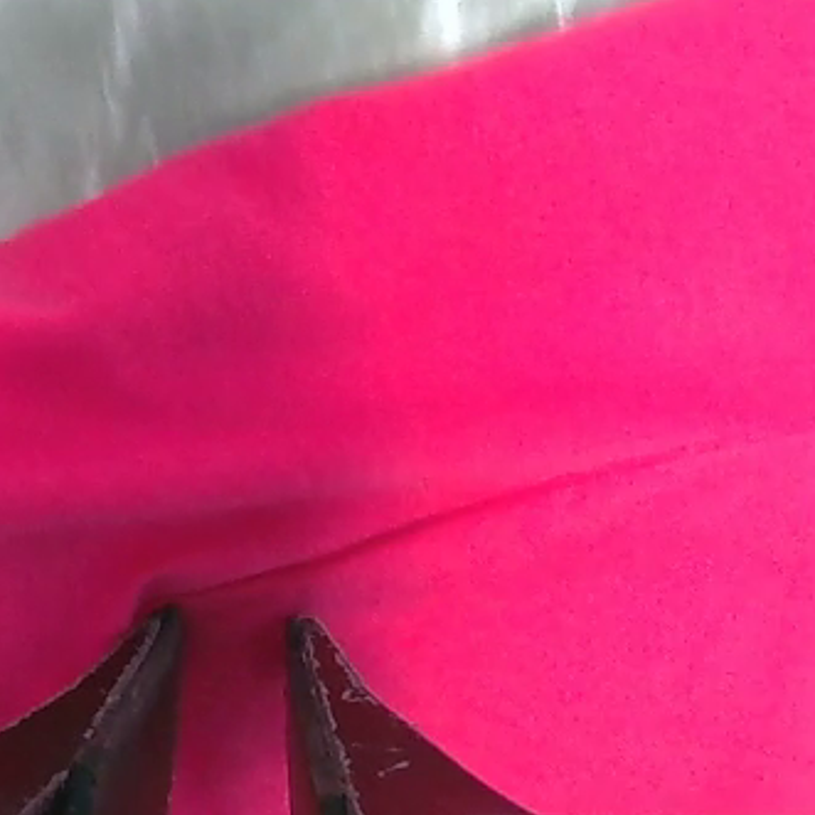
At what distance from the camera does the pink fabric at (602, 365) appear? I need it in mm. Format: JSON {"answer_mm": 152}
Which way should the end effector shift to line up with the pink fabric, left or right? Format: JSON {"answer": "right"}
